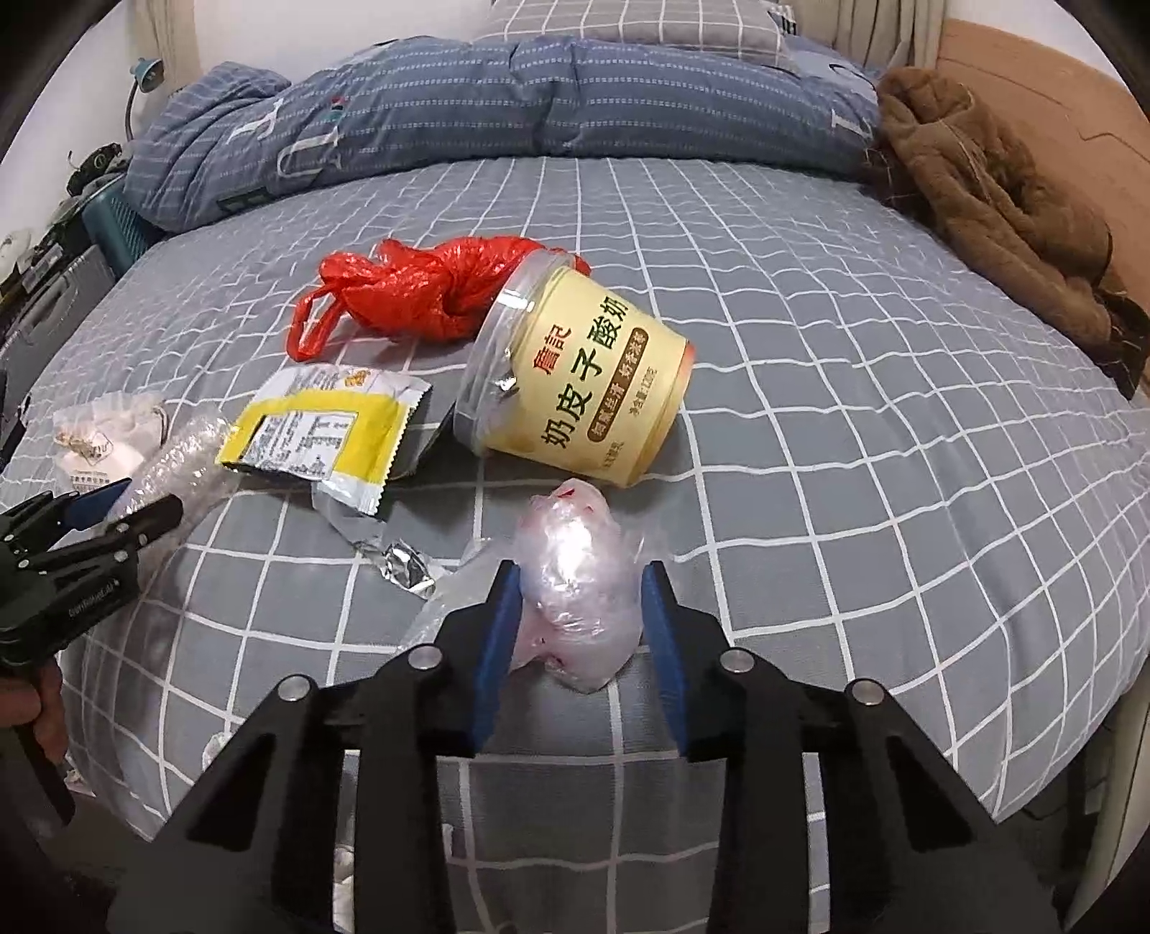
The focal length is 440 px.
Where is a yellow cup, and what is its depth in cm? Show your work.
Position in the image: (576, 381)
Endpoints: (479, 335), (674, 416)
Apparent size = √((674 − 479)² + (416 − 335)²) = 211 px
Physical size ≈ 7.0 cm
Distance = focal length × physical size ÷ apparent size = 440 × 7.0 ÷ 211 = 14.6 cm
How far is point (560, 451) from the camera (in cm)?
15.5
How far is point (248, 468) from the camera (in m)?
0.168
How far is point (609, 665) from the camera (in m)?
0.122
